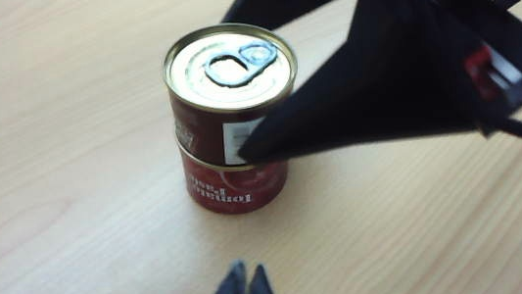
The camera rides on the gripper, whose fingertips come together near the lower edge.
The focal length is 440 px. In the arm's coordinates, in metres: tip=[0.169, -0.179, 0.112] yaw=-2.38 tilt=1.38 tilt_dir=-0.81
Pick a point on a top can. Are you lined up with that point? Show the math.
Top can: at (230, 98)
Where the gripper would land, going straight down: below the picture
Error right in the picture ≈ -0.016 m
Error up in the picture ≈ 0.084 m
Picture right, in the arm's axes = (cos(yaw), sin(yaw)) = (cos(-2.38), sin(-2.38)) = (-0.724, -0.690)
Picture up, in the arm's axes = (-sin(yaw), cos(yaw)) = (0.690, -0.724)
Move = error right × picture right + error up × picture up = -0.016 × (-0.724, -0.690) + 0.084 × (0.690, -0.724) = (0.070, -0.050) m
Goal = tip + move = (0.169, -0.179) + (0.070, -0.050) = (0.239, -0.229) m
Distance to move = √(0.070² + (-0.050)²) = 0.086 m
Lined up (within 0.02 m)? 0.086 ≥ 0.02, so no
